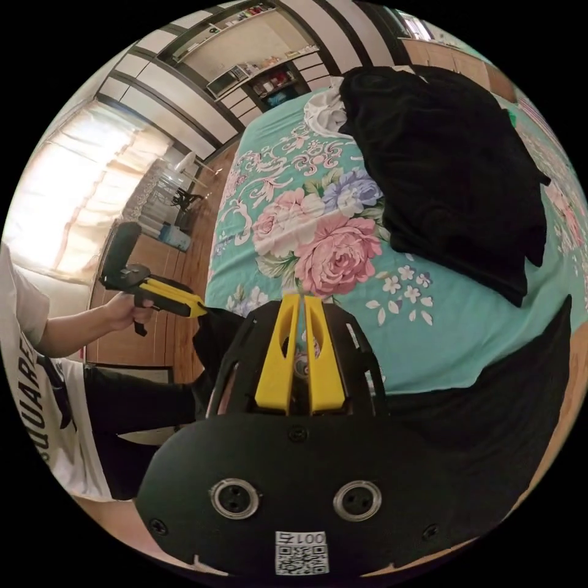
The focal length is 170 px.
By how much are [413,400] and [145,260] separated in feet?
6.045

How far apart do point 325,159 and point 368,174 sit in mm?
107

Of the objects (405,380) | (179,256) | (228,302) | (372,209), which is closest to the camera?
(405,380)

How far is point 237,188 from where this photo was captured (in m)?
0.367

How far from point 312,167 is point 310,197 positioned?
0.293ft

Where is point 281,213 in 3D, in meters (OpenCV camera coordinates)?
(-0.026, -0.148, 0.273)

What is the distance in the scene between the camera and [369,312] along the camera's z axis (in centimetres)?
18.4

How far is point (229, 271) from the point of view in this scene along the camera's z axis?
29.5cm

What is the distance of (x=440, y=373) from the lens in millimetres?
133

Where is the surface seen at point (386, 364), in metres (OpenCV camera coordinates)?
(0.097, 0.068, 0.163)

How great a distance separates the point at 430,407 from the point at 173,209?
2618 mm

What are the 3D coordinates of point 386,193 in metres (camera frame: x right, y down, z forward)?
(0.108, -0.127, 0.166)

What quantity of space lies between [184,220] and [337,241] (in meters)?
2.327

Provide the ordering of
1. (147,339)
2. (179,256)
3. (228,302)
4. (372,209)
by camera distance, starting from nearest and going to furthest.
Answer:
(372,209) < (228,302) < (147,339) < (179,256)

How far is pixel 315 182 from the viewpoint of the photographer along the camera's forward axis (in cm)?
26.1

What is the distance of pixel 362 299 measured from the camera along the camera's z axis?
190 millimetres

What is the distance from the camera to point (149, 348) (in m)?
1.144

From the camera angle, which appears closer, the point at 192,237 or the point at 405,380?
the point at 405,380

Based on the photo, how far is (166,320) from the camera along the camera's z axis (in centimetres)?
133.9

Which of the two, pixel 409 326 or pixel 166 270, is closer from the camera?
pixel 409 326

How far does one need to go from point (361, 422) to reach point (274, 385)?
3.6 cm

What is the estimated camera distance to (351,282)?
0.654 ft

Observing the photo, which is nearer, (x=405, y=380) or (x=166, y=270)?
(x=405, y=380)
